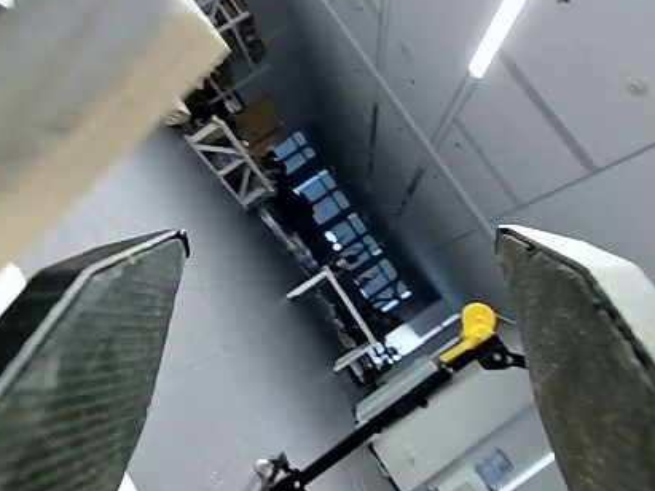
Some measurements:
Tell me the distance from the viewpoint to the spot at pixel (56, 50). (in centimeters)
around 9 centimeters
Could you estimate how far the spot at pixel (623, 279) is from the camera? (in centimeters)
around 7 centimeters
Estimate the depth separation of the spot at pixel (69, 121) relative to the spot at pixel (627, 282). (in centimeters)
around 2 centimeters
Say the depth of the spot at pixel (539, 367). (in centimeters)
around 9 centimeters
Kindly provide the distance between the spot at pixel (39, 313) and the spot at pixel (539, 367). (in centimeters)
around 8 centimeters
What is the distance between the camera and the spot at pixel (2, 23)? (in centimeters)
around 9 centimeters
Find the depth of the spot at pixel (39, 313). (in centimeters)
around 6 centimeters
